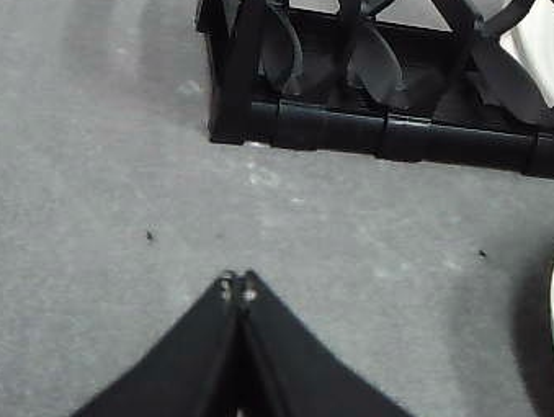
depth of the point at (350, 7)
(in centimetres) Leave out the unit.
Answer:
37.1
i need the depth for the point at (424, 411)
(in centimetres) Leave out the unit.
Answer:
26.8
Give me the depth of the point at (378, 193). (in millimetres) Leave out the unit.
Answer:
354
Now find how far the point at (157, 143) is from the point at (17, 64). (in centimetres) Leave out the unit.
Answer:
8.4
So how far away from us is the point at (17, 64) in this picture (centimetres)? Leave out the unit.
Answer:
35.2
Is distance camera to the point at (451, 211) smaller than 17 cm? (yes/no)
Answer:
no
